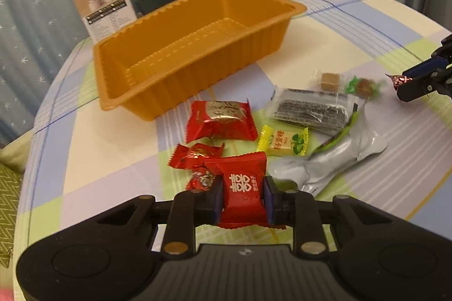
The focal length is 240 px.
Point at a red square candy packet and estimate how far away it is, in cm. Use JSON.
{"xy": [241, 192], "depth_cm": 13.4}
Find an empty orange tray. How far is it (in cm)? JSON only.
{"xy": [176, 76], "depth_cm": 23.7}
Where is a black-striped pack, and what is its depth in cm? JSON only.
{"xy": [311, 111], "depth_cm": 21.0}
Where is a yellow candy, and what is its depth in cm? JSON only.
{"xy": [282, 142], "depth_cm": 20.3}
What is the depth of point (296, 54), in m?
0.31
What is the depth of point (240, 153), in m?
0.22
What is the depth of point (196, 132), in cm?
20.7
